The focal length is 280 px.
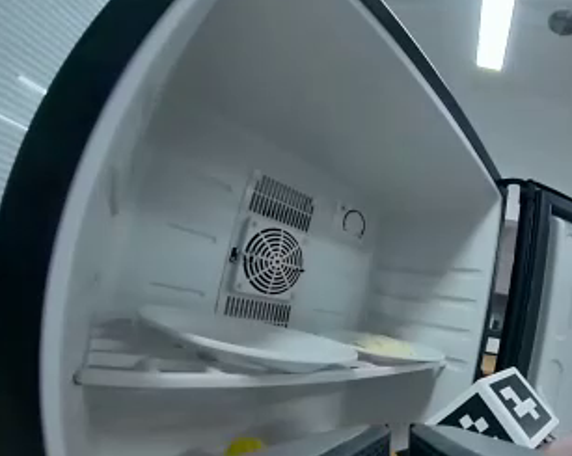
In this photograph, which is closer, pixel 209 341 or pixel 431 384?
pixel 209 341

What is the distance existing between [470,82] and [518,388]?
318.4cm

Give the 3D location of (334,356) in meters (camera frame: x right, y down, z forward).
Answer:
(0.030, 0.089, 0.182)

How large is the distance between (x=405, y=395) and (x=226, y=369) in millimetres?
278

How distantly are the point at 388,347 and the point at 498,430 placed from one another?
14.7 cm

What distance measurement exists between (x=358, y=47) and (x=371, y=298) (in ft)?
1.121

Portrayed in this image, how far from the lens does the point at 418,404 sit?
28.8 centimetres

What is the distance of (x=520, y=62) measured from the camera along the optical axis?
1.841 metres

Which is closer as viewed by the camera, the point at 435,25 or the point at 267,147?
the point at 267,147

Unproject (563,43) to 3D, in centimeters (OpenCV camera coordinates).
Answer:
(203.5, -172.7, 143.3)

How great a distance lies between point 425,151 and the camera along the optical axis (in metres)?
0.267

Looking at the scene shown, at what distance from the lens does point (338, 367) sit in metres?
0.197

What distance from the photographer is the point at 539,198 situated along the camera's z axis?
0.831 ft

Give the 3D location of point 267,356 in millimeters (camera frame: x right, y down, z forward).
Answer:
(-14, 75, 162)

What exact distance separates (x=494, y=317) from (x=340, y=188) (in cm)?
27.5

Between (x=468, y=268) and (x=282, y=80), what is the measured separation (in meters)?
0.292

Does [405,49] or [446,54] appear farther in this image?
[446,54]

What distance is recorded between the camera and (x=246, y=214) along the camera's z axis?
34.1 centimetres

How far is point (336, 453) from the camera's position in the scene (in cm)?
7.1

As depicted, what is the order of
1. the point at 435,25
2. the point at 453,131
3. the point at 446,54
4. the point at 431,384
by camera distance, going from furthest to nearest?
1. the point at 446,54
2. the point at 435,25
3. the point at 431,384
4. the point at 453,131

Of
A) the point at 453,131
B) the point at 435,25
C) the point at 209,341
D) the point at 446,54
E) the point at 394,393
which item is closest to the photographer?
the point at 209,341

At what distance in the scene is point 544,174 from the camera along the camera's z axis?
1.895m

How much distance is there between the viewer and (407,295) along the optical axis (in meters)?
0.362
